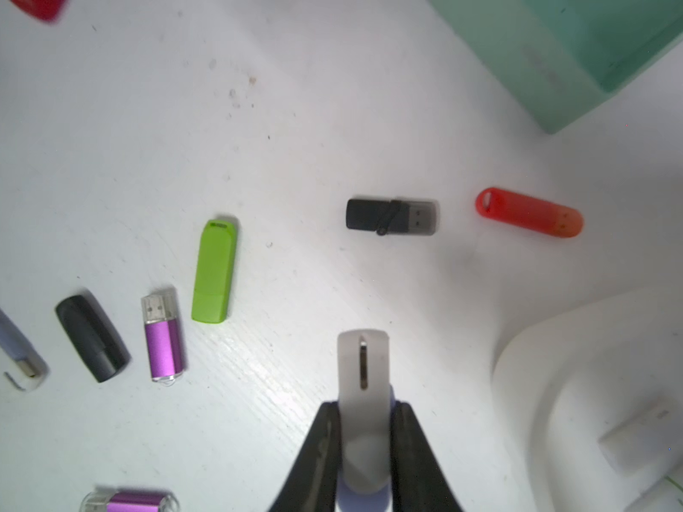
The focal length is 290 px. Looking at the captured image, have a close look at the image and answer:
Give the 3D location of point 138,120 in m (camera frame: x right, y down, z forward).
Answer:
(-0.126, -0.080, 0.187)

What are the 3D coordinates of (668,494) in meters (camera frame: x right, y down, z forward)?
(0.196, 0.133, 0.161)

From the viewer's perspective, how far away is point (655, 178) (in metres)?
0.167

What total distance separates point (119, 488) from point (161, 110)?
8.68 inches

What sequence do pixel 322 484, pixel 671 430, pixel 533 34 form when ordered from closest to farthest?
pixel 322 484 → pixel 533 34 → pixel 671 430

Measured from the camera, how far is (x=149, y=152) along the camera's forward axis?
0.187m

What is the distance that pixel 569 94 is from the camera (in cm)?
14.2

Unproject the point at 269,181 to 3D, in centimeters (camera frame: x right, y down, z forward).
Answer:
(-4.4, -4.3, 18.2)

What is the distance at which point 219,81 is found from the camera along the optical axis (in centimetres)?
18.4

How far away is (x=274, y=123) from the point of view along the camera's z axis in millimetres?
182

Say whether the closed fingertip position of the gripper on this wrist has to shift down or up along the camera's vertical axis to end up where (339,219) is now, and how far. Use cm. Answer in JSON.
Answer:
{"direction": "up", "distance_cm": 7.2}

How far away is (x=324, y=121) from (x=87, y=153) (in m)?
0.150

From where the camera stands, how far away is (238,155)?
0.601 feet

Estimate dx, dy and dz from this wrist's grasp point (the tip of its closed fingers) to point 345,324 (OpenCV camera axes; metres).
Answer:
(-0.003, -0.011, 0.083)

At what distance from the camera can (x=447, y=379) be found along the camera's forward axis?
0.569ft

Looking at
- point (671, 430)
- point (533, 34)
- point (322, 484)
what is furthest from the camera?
point (671, 430)

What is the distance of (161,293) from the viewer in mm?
186

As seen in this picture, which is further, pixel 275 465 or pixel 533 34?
pixel 275 465

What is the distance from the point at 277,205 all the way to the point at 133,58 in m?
0.126

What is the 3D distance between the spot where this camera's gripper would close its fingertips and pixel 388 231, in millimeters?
102

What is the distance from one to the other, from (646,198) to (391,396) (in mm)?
205

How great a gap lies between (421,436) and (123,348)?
19.1 cm

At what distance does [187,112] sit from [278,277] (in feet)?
0.368

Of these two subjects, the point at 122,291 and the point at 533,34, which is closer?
the point at 533,34

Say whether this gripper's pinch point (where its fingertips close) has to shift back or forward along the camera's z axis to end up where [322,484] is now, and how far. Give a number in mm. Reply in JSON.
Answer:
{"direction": "back", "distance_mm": 30}

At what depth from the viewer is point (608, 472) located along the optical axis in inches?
6.51

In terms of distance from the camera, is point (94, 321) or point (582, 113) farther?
point (94, 321)
